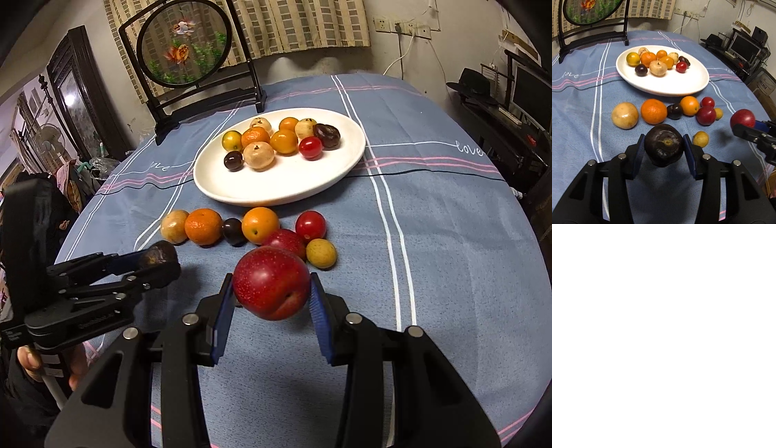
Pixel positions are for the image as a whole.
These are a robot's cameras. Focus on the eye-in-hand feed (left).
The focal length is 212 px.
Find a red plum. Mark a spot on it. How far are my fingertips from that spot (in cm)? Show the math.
Where the fingertips would meet: pixel (275, 283), depth ≈ 12.9 cm
Red plum: pixel (271, 283), depth ≈ 9.7 cm
Ahead = object depth − fingertip depth = 9.7 − 12.9 = -3.2 cm
Right of the fingertips ≈ -0.2 cm
Down from the fingertips ≈ -0.9 cm
Straight-line distance = √(ahead² + right² + down²) = √((-3.2)² + (-0.2)² + (-0.9)²) = 3.3 cm
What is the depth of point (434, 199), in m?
0.188
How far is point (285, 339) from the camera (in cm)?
15.1
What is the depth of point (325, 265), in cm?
17.4
